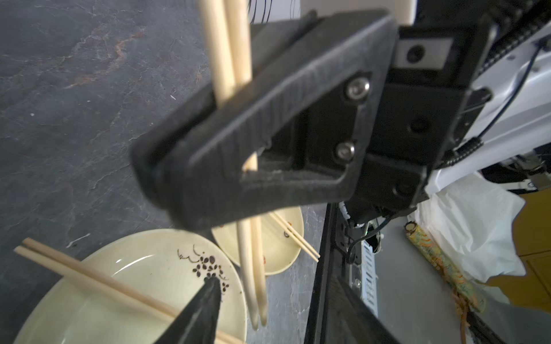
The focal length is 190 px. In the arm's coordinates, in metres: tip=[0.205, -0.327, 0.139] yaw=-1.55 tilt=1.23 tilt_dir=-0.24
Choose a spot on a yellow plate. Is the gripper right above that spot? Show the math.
Yellow plate: pixel (282, 251)
Where the gripper would land: (189, 309)
Gap right in the image ≈ 0.103 m
Gap up in the image ≈ 0.067 m
Image right, in the arm's axes = (cos(yaw), sin(yaw)) = (cos(-1.55), sin(-1.55)) = (0.021, -1.000)
Image up, in the arm's axes = (-sin(yaw), cos(yaw)) = (1.000, 0.021)
Move = gap right * image right + gap up * image up = 0.103 * (0.021, -1.000) + 0.067 * (1.000, 0.021) = (0.069, -0.102) m
Target = tip + move = (0.205, -0.327) + (0.069, -0.102) = (0.274, -0.429) m
Length of the move = sqrt(0.069^2 + (-0.102)^2) = 0.123 m
Lined up (within 0.02 m)? 0.123 >= 0.02, so no
